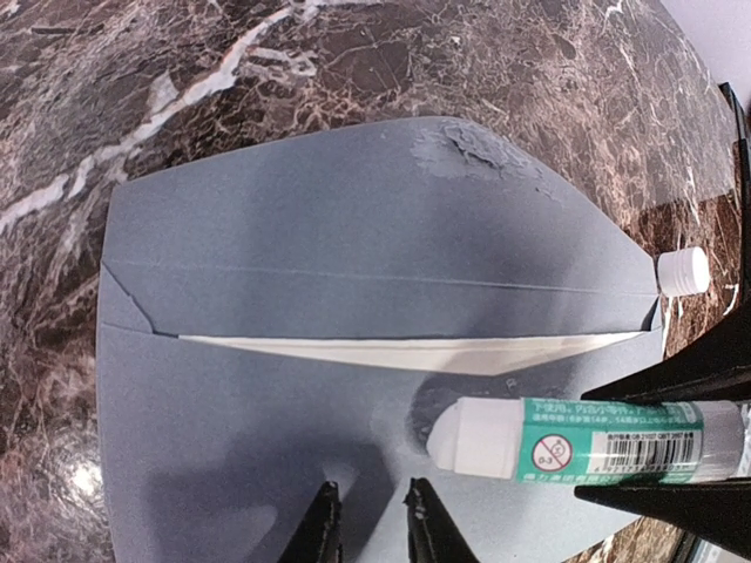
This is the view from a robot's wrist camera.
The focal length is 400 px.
How far sideways must you move the gripper to be aligned with the white cap at [475, 436]?

right 25 millimeters

Should the arm shift up or down, in the image from its camera, to be aimed at the grey envelope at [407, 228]?

up

Is the teal-and-white glue stick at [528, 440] on the gripper's line, within 30 millimeters?

no

How far must I push the gripper forward so the fingertips line up with the white cap at [475, 436]?

approximately 6 millimeters

how far away is the grey envelope from the camera in this shot

approximately 113 millimeters

Depth estimate for the teal-and-white glue stick, please.

approximately 87 millimeters

